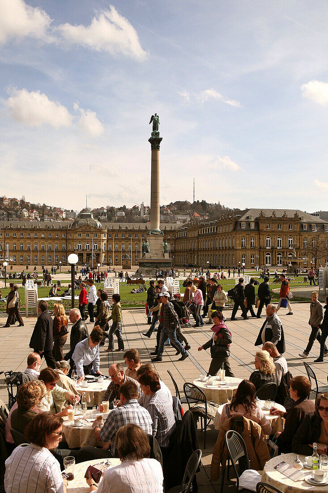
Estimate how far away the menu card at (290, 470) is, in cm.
403.5
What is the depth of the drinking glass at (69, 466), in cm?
391.4
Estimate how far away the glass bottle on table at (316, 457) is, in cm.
399.4
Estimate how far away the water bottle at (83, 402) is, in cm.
557.8
